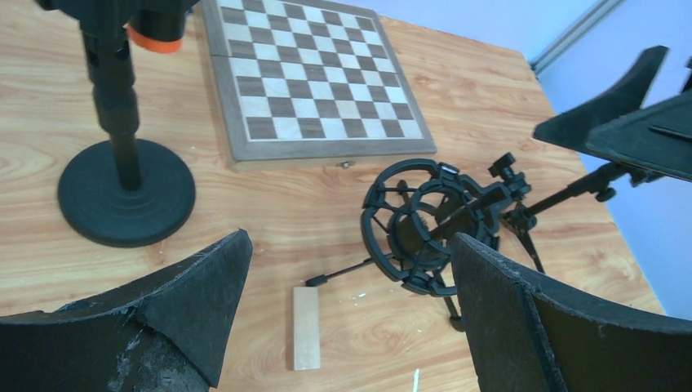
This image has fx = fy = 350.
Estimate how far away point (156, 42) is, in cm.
21.7
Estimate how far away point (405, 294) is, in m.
0.411
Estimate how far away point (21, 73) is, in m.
0.338
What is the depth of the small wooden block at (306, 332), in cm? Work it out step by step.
Physical size ≈ 7.5 cm
Edge pixels: (305, 286), (307, 369)
Apparent size = √((307 − 305)² + (369 − 286)²) = 83 px
Depth = focal length × physical size ÷ apparent size = 350 × 7.5 ÷ 83 = 31.6 cm
